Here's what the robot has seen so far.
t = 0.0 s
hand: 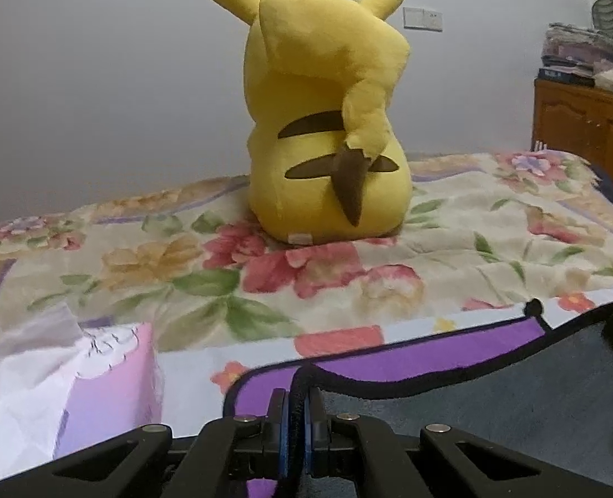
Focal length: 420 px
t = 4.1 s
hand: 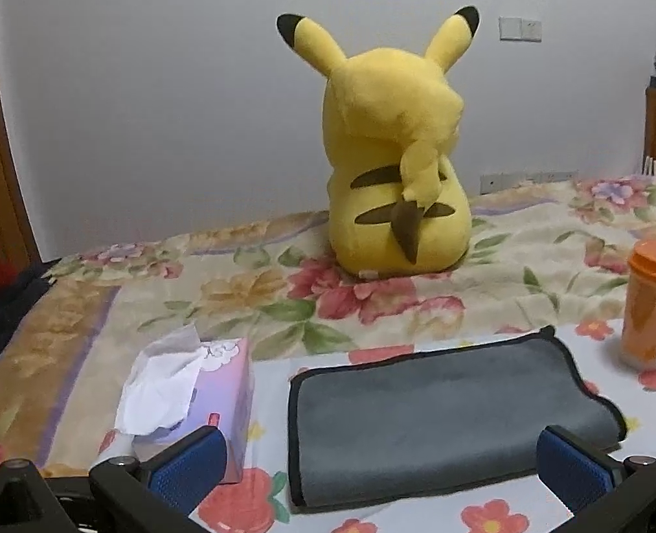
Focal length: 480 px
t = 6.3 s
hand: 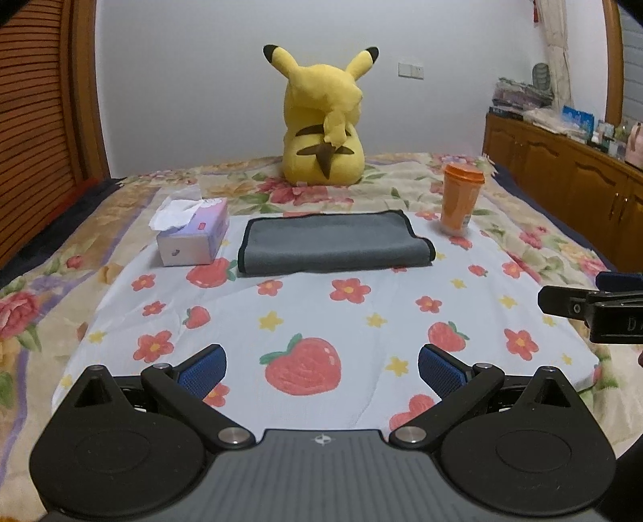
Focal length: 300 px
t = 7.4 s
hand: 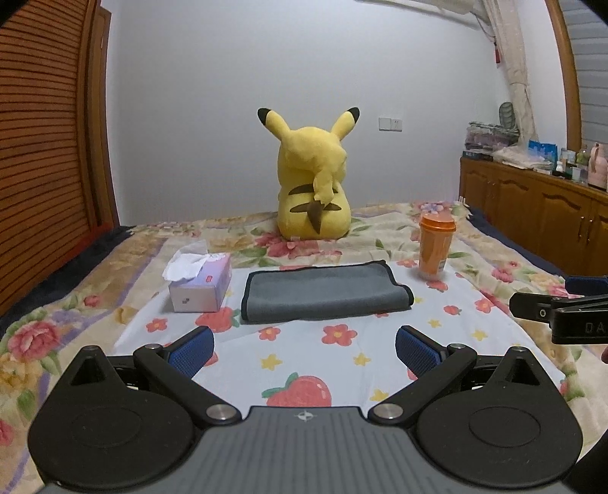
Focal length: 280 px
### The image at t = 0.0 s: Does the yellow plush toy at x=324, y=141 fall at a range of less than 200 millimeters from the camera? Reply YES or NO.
NO.

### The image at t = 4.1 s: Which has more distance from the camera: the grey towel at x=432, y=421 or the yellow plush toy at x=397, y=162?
The yellow plush toy.

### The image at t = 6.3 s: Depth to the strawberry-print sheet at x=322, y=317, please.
About 357 millimeters.

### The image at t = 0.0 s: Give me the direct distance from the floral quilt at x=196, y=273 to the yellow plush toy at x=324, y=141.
About 231 millimeters.

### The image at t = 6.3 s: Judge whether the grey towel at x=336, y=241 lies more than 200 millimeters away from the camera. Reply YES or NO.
YES.

